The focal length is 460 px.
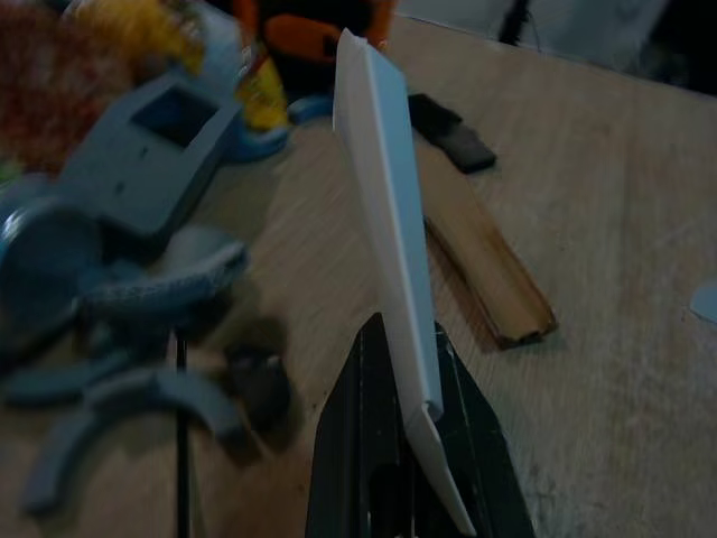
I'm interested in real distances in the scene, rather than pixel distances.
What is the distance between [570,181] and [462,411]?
251 millimetres

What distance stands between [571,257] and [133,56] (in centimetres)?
24.7

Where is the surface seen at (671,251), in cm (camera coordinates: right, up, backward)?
(16.8, 0.8, -24.8)

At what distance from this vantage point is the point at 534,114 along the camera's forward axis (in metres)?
0.332

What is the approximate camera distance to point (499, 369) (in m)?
0.188

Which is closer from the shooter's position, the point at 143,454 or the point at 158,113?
the point at 143,454

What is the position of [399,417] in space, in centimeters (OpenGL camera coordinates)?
(0.6, -2.3, -7.1)

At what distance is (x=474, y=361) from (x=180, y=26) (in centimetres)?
22.2

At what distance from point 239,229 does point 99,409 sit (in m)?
0.099

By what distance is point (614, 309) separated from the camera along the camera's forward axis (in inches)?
8.49

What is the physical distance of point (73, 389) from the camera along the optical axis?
6.20 inches

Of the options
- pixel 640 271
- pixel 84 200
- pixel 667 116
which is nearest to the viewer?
pixel 84 200

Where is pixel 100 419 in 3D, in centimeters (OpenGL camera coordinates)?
(-8.9, -5.2, -15.4)

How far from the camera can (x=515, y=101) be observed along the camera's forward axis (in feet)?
1.123

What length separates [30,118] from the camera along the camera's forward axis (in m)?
0.195

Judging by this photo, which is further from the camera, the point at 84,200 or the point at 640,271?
the point at 640,271

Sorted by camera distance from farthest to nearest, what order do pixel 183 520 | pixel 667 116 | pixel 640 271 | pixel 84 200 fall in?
pixel 667 116 → pixel 640 271 → pixel 84 200 → pixel 183 520

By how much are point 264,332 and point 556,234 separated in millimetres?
162

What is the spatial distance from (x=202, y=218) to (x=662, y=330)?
22.4cm

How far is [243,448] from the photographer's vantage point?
0.512ft

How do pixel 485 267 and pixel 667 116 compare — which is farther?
pixel 667 116

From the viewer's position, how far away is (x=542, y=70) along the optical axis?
386 millimetres

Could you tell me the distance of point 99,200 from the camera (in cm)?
18.4
